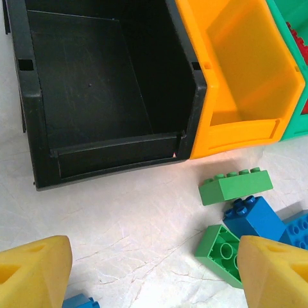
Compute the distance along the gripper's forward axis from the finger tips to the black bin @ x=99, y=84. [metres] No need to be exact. approximately 0.17 m
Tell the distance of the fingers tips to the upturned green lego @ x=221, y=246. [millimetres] approximately 135 mm
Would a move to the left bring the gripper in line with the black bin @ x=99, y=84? yes
